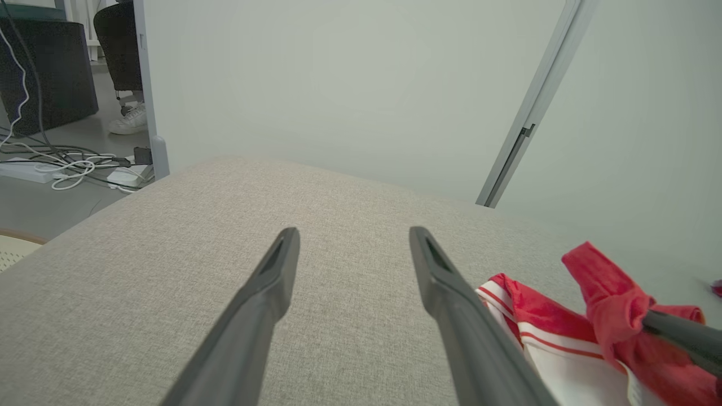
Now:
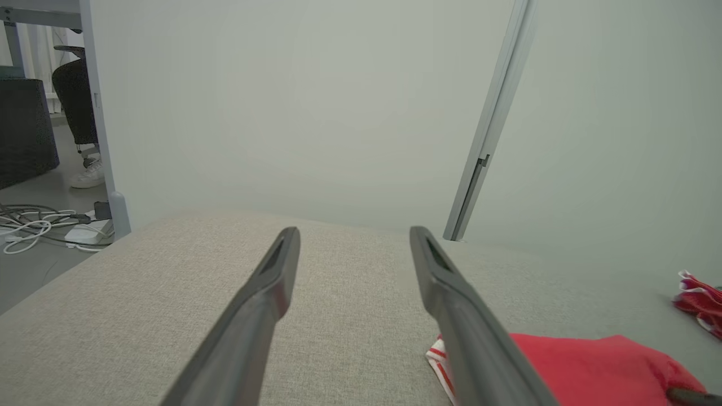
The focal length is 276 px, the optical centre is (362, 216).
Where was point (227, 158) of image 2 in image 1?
[265, 109]
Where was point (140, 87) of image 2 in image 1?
[184, 29]
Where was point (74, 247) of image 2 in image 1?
[116, 188]
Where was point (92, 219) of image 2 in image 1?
[132, 163]
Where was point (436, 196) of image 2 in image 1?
[472, 164]
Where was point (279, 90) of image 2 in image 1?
[323, 40]
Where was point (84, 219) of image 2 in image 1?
[124, 162]
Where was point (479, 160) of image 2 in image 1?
[523, 129]
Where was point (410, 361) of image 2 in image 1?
hidden
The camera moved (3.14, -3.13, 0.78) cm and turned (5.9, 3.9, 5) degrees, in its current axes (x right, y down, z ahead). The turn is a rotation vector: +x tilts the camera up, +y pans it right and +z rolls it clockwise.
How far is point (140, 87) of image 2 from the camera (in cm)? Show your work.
Match in image 1: (184, 29)
Lens distortion: too large to triangulate
Depth by eye: about 64.9 cm
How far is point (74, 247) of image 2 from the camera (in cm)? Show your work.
Match in image 1: (116, 188)
Lens distortion: too large to triangulate
Depth by eye: about 92.3 cm
